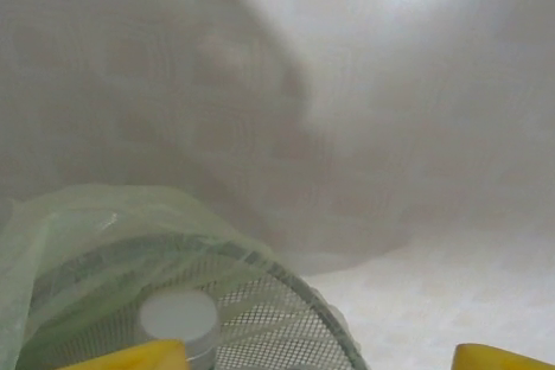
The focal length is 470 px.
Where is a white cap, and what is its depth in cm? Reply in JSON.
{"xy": [182, 314], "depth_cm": 22.3}
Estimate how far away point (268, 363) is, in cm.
27.3
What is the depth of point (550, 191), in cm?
29.8
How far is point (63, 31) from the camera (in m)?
0.233
